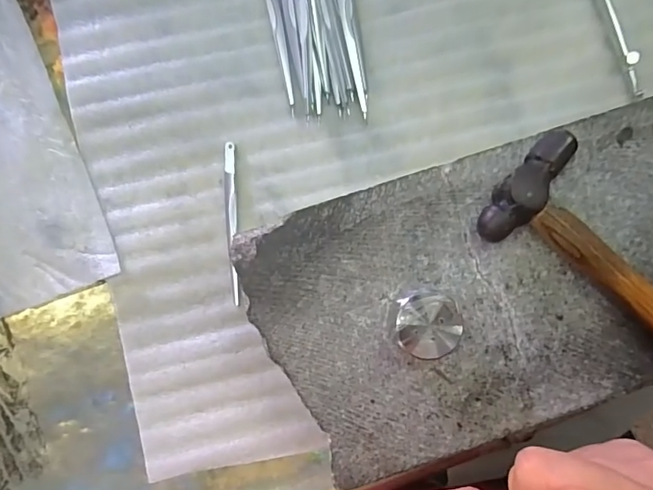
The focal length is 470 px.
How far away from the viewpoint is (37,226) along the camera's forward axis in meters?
0.293

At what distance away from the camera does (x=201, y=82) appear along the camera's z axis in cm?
31.3

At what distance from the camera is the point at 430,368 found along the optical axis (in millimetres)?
247

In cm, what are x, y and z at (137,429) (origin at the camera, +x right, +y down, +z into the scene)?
(-12.3, 12.0, 28.5)

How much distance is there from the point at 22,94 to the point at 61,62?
0.032m

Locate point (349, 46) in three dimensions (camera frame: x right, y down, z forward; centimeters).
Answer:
(1.4, -12.4, 31.6)

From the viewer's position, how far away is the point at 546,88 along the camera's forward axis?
1.079 feet

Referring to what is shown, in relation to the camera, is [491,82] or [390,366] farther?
[491,82]

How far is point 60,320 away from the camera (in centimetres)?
28.9

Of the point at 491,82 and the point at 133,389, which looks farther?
the point at 491,82

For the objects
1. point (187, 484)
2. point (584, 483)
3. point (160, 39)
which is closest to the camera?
point (584, 483)

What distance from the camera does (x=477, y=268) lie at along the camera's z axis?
0.254 metres

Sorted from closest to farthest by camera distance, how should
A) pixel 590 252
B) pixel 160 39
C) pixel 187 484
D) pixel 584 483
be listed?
1. pixel 584 483
2. pixel 590 252
3. pixel 187 484
4. pixel 160 39

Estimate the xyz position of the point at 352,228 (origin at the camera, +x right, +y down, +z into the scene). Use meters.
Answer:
(0.013, -0.007, 0.251)

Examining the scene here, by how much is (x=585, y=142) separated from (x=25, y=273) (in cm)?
33.9

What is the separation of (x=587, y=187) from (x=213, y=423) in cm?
26.0

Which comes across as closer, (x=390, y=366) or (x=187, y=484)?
(x=390, y=366)

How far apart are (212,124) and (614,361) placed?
27.6 cm

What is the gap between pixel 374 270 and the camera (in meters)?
0.249

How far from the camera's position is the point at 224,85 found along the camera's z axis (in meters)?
0.314

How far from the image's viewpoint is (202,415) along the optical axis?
288mm

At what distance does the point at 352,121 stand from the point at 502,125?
10.0cm

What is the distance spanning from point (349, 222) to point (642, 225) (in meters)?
0.161
